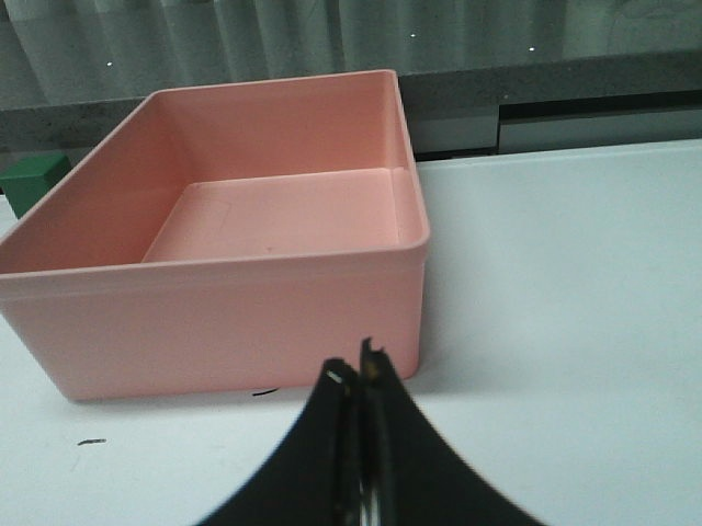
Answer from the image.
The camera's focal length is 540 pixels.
Operator: By what amount is the spot at (x=449, y=71) deeper than the spot at (x=490, y=240)? (Unit: cm) A rough figure will do. Number only.
Robot: 9
Operator: By what amount is the spot at (x=293, y=197) deeper than the spot at (x=620, y=438)? (Unit: cm) A rough figure will do. Number only.
Robot: 26
Operator: By what amount is the spot at (x=444, y=223) deeper than the spot at (x=661, y=410)? (Unit: cm) A rough figure will do. Number only.
Robot: 18
Operator: What's the distance to the spot at (x=267, y=214) from the camera position? (Unit: cm) A rough figure will do. Number only.
Robot: 51
Operator: Determine the distance from the spot at (x=444, y=223) to the spot at (x=293, y=197). (Unit: cm) A rough figure will do. Number only.
Robot: 15
